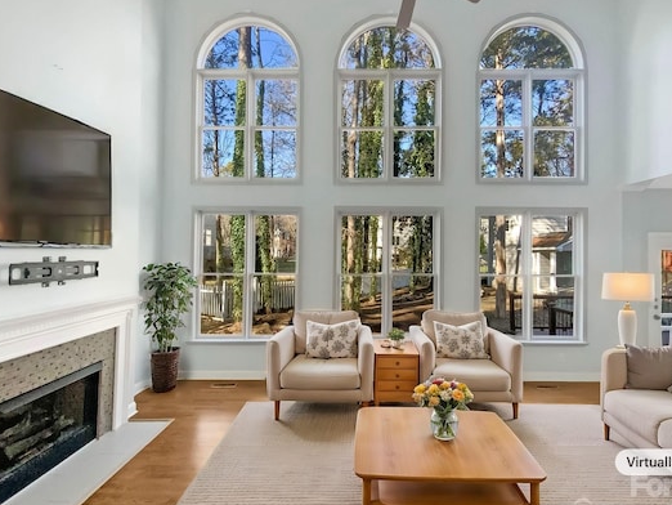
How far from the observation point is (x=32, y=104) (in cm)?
287

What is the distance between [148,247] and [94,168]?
65.7 inches

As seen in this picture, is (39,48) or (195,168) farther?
(195,168)

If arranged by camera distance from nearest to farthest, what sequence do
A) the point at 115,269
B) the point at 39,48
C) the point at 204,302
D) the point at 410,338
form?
the point at 39,48, the point at 115,269, the point at 410,338, the point at 204,302

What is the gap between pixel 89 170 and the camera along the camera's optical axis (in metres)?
3.52

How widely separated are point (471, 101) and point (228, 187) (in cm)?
323

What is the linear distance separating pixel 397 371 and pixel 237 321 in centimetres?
235

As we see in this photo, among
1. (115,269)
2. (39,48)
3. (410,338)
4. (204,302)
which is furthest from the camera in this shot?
(204,302)

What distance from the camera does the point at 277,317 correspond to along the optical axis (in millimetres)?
5531

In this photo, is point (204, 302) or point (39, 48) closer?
point (39, 48)

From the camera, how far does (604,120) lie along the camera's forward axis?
521 cm

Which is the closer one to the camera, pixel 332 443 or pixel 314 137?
pixel 332 443

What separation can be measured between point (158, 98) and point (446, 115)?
11.6 feet

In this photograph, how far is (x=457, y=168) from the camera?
530cm

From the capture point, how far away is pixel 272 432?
3.79m

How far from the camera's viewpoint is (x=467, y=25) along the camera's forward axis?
5267 mm

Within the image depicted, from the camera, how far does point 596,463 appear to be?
10.5ft

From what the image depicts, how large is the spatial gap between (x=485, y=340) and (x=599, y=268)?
76.1 inches

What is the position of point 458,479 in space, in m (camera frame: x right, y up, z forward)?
(0.64, -1.18, 2.26)

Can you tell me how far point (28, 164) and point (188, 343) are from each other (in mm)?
3091

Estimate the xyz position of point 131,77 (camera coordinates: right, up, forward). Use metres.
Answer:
(-1.95, 1.68, 4.18)

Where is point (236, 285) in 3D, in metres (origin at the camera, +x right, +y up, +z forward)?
(-1.26, -0.41, 5.55)

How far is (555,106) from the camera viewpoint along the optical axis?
5.36 metres
